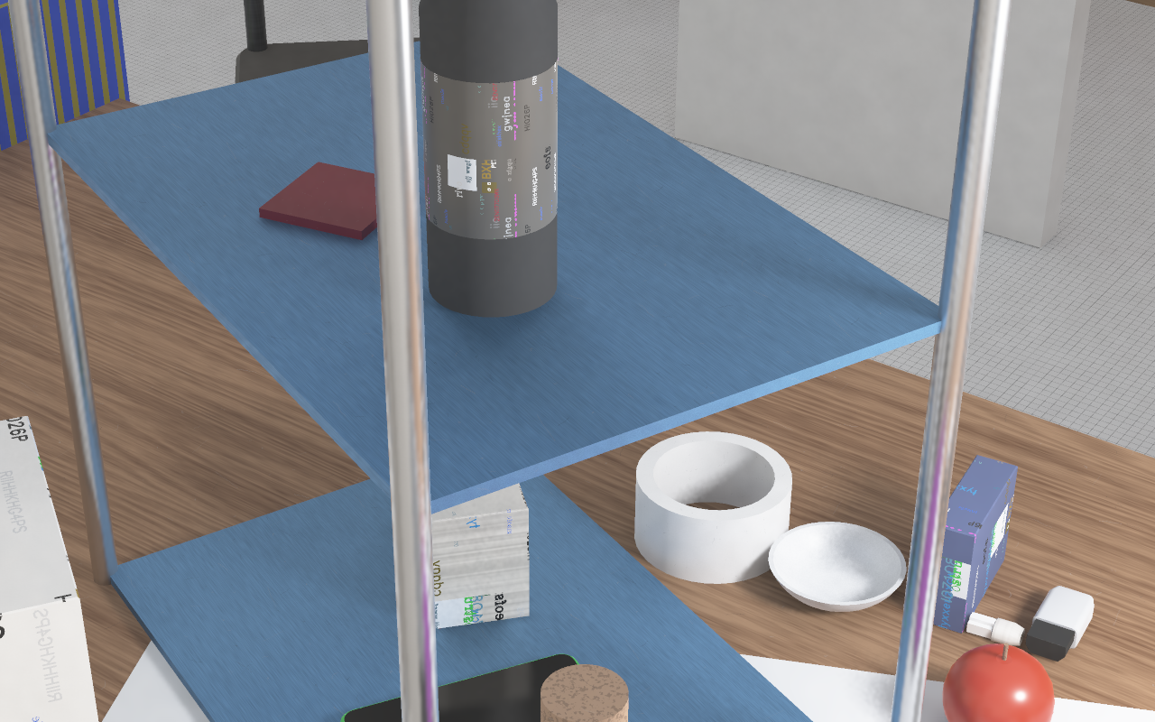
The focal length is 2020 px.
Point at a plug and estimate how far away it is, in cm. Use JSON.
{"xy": [995, 629], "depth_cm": 119.1}
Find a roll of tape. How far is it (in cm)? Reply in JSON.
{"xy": [713, 480], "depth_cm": 130.8}
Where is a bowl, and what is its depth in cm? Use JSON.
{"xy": [836, 566], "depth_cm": 125.3}
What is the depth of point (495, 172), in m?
0.879
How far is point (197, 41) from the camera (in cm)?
404.7
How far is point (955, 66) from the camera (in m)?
3.269
